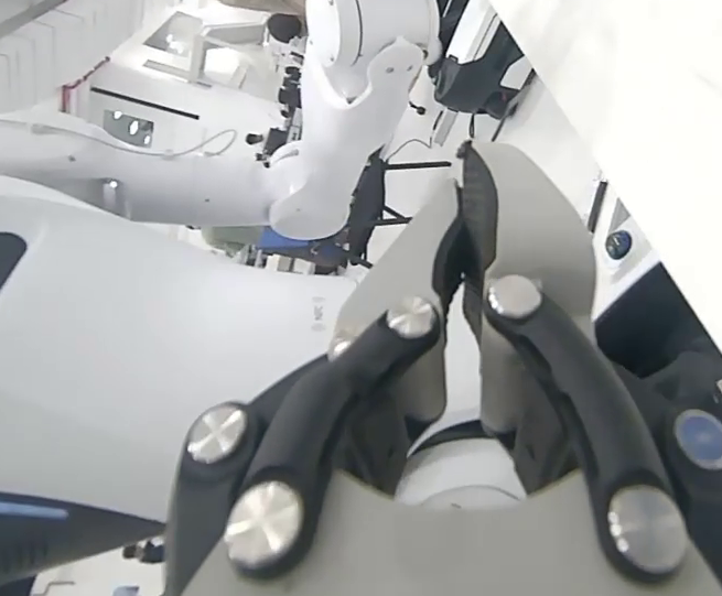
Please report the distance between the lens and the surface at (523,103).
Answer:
1.862 metres.
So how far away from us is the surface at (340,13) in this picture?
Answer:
0.359 metres.
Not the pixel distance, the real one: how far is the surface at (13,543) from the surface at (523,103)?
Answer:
1.960 metres.
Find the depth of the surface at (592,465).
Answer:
0.067 metres.
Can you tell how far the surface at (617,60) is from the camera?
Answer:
0.305 metres.
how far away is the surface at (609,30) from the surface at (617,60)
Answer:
0.036 metres.
